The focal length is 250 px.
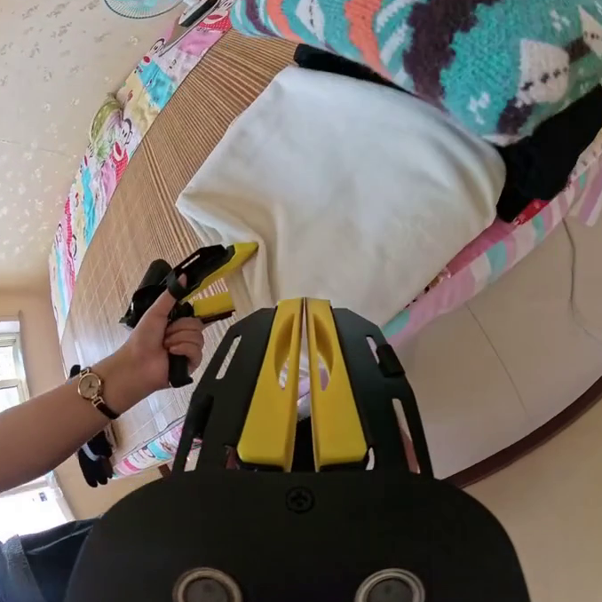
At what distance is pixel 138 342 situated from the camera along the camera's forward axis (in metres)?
0.238

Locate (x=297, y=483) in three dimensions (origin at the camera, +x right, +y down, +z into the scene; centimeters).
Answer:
(-0.1, 4.1, 4.6)

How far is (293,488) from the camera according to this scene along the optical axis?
4.5cm

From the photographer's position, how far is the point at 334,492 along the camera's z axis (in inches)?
1.75

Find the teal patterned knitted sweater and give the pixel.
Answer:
(459,15)

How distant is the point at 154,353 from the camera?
0.248 meters

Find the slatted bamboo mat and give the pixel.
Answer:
[139,219]

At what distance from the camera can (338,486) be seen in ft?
0.150

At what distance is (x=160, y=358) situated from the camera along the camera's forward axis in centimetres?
25.0

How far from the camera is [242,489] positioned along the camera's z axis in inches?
1.76

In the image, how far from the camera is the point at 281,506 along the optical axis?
0.137 ft

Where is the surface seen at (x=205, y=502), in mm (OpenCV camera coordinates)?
(-21, 44, 41)

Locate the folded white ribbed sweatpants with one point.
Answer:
(344, 184)
